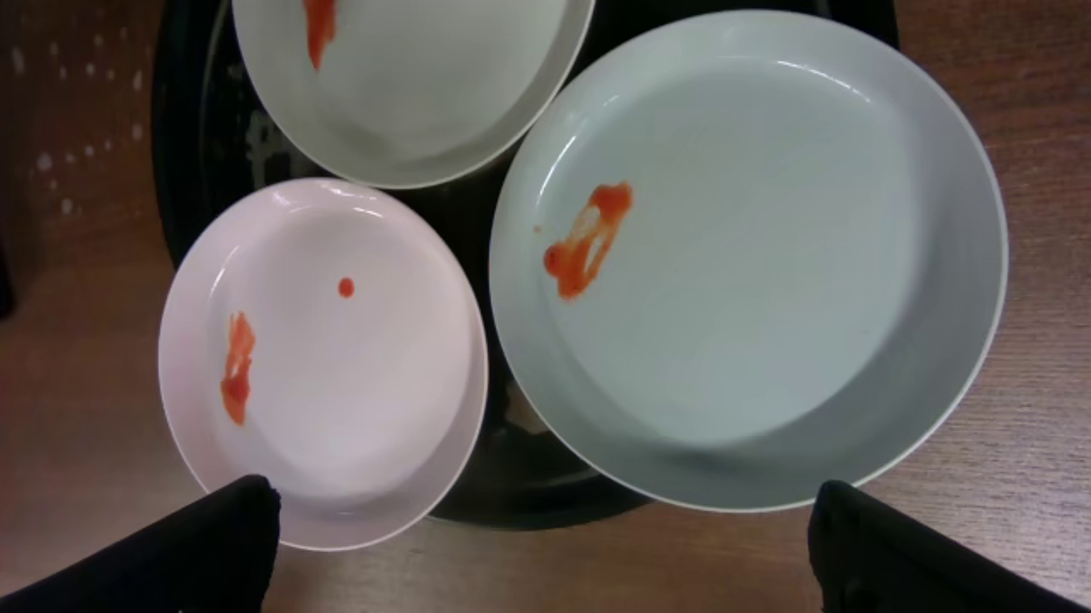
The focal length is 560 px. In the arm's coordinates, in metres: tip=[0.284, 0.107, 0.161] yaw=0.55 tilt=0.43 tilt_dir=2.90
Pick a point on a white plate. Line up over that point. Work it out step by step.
White plate: pixel (759, 358)
Where the gripper would land: (654, 341)
Gap right in the image ≈ 0.043 m
Gap up in the image ≈ -0.004 m
Image right, in the arm's axes = (cos(yaw), sin(yaw)) = (cos(0.55), sin(0.55)) = (0.853, 0.523)
Image up, in the arm's axes = (-sin(yaw), cos(yaw)) = (-0.523, 0.853)
Move = gap right × image right + gap up × image up = 0.043 × (0.853, 0.523) + (-0.004) × (-0.523, 0.853) = (0.039, 0.019) m
Target = tip + move = (0.284, 0.107) + (0.039, 0.019) = (0.323, 0.126) m
Length of the move = √(0.039² + 0.019²) = 0.043 m
Lined up already (within 0.02 m)? 0.043 ≥ 0.02, so no
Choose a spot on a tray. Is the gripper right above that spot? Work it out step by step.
Tray: pixel (529, 487)
Where the gripper would land: (654, 341)
Gap right in the image ≈ -0.062 m
Gap up in the image ≈ -0.082 m
Image right, in the arm's axes = (cos(yaw), sin(yaw)) = (cos(0.55), sin(0.55)) = (0.853, 0.523)
Image up, in the arm's axes = (-sin(yaw), cos(yaw)) = (-0.523, 0.853)
Move = gap right × image right + gap up × image up = -0.062 × (0.853, 0.523) + (-0.082) × (-0.523, 0.853) = (-0.010, -0.102) m
Target = tip + move = (0.284, 0.107) + (-0.010, -0.102) = (0.274, 0.005) m
Length of the move = √((-0.010)² + (-0.102)²) = 0.102 m
Lined up (within 0.02 m)? 0.102 ≥ 0.02, so no
